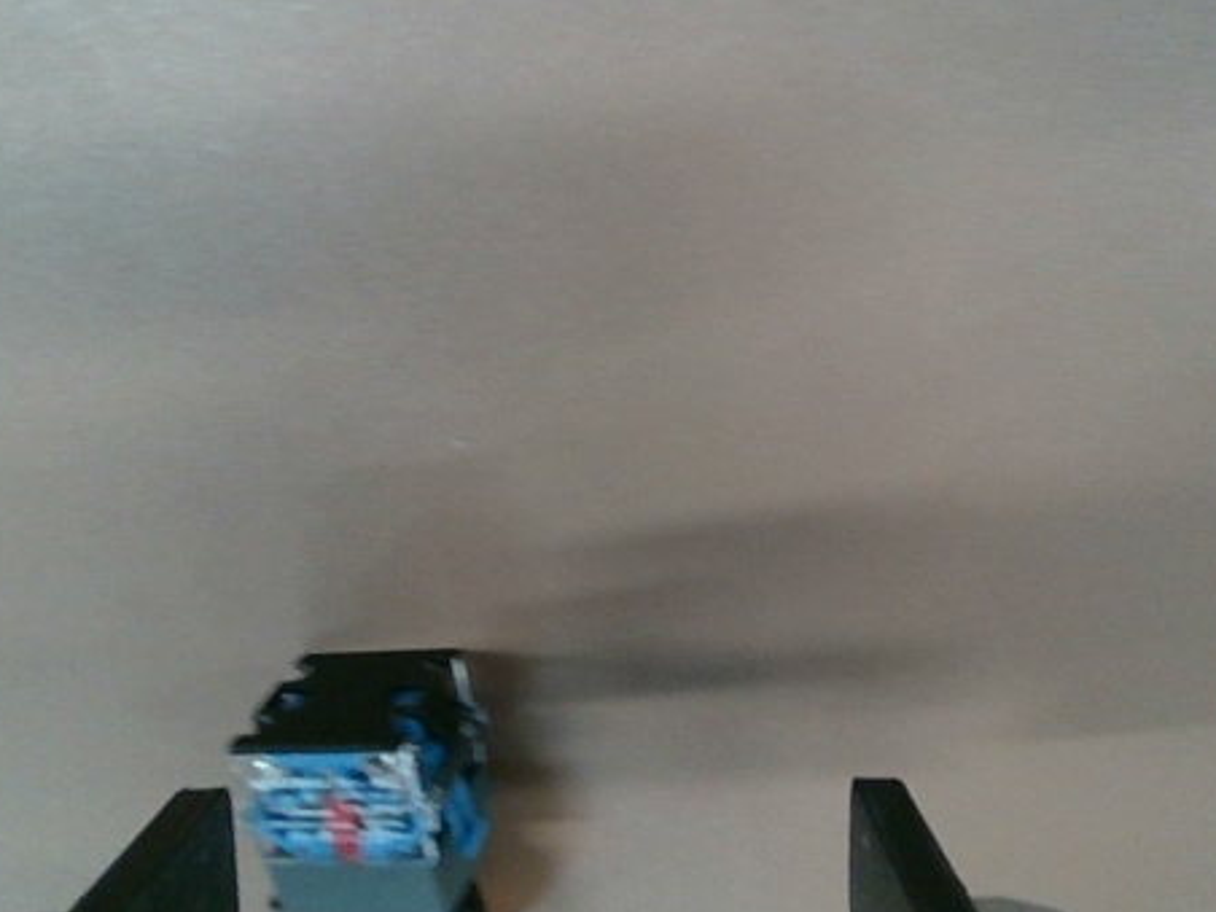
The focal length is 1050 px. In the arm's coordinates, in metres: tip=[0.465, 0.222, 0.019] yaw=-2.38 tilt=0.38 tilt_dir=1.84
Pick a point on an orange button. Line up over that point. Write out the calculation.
Orange button: pixel (383, 819)
Going straight down, the gripper lands at: (585, 691)
Offset right in the picture ≈ -0.025 m
Offset up in the picture ≈ -0.001 m
Picture right, in the arm's axes = (cos(yaw), sin(yaw)) = (cos(-2.38), sin(-2.38)) = (-0.724, -0.690)
Picture up, in the arm's axes = (-sin(yaw), cos(yaw)) = (0.690, -0.724)
Move = offset right × picture right + offset up × picture up = -0.025 × (-0.724, -0.690) + (-0.001) × (0.690, -0.724) = (0.017, 0.018) m
Goal = tip + move = (0.465, 0.222) + (0.017, 0.018) = (0.482, 0.240) m
Length of the move = √(0.017² + 0.018²) = 0.025 m
Already lined up (within 0.02 m)? 0.025 ≥ 0.02, so no
